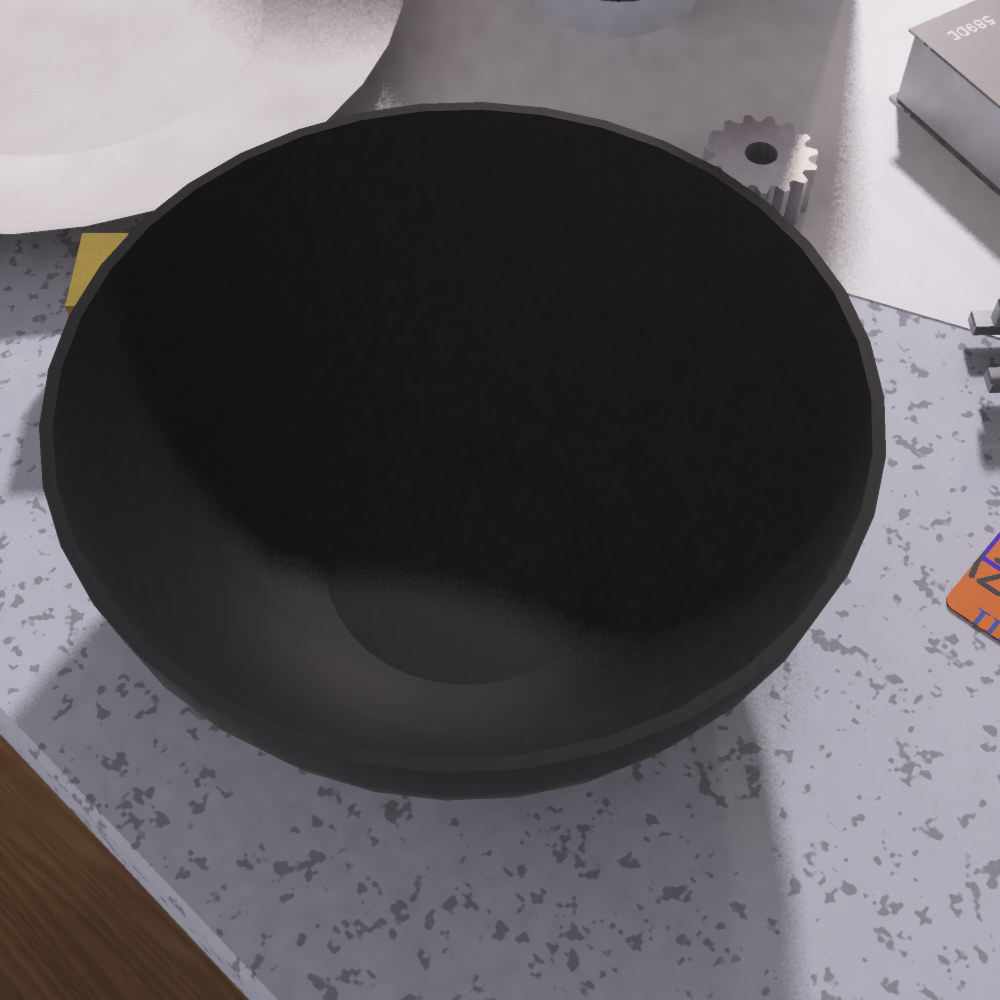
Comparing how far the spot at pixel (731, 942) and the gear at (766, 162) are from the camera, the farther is the gear at (766, 162).
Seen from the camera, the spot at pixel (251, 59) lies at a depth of 506 millimeters.
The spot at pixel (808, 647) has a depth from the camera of 383 millimeters.
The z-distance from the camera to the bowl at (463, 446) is 414 millimeters.
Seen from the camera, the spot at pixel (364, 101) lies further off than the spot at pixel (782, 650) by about 208 millimeters.
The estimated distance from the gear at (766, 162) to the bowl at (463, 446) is 145 millimeters.
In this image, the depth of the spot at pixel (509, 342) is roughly 417 millimeters.
